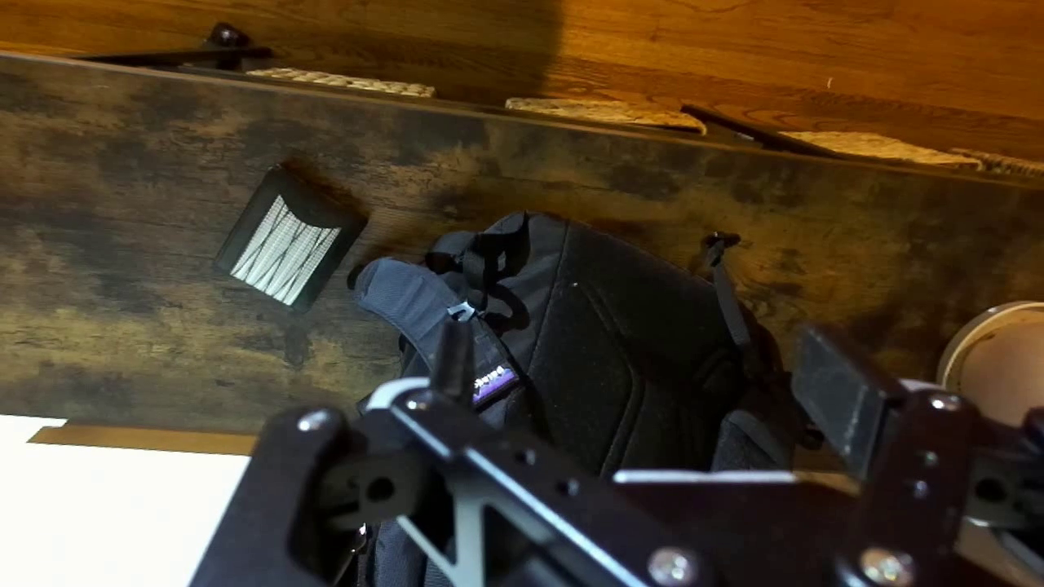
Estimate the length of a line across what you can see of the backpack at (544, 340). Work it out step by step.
Physical size ≈ 33.9 cm
Edge pixels: (377, 314), (779, 378)
Apparent size = √((779 - 377)² + (378 - 314)²) = 407 px
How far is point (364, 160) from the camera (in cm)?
53.1
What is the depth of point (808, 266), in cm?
60.2
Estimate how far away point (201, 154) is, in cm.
51.9
